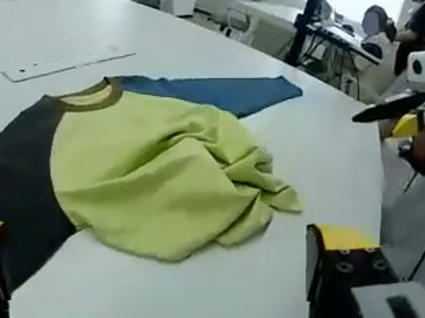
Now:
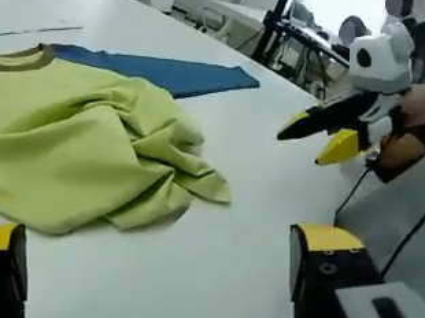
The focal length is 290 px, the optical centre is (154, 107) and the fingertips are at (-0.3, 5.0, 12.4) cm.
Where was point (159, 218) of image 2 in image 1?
[254, 233]
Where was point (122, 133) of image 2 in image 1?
[215, 164]
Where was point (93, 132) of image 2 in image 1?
[193, 168]
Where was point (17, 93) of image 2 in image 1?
[103, 134]
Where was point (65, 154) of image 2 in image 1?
[169, 190]
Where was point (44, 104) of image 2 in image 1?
[135, 144]
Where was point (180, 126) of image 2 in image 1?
[259, 152]
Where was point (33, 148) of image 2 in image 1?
[138, 189]
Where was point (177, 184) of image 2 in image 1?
[262, 201]
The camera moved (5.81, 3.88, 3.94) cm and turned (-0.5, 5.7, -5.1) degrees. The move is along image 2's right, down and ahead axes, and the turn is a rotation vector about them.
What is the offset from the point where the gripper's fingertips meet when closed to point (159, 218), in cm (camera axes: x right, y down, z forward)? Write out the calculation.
In image 1: (254, 233)
Lens distortion: too large to triangulate
Depth: about 23.7 cm
Right of the camera: about 0.4 cm
Down from the camera: about 9.6 cm
Offset = (right, down, depth) - fingertips = (0.4, 9.6, 23.7) - (-0.3, 5.0, 12.4) = (0.7, 4.6, 11.3) cm
Between the fingers? no
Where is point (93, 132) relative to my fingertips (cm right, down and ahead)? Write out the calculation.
In image 1: (193, 168)
Lens distortion: small
Without the rotation = (193, 168) rotated by (0.5, -5.7, 5.1) degrees = (159, 167)
Disparity in x = 159 - 93 = 66 px
Pixels from centre = 159 - 154 = 5 px
Depth = (focal length * move right - pixels from centre * move ahead) / disparity = (290 * 5.81 - 5 * 3.94) / 66 = (1684.9 - 19.7) / 66 = 1665.2 / 66 = 25.2 cm
Right of the camera = (x - centre x) * depth / focal length = (93 - 154) * 25.2 / 290 = -5.3 cm
Down from the camera = (y - centre y) * depth / focal length = (132 - 107) * 25.2 / 290 = 2.2 cm
Offset = (right, down, depth) - fingertips = (-5.3, 2.2, 25.2) - (-0.3, 5.0, 12.4) = (-5.0, -2.8, 12.8) cm
Between the fingers? no
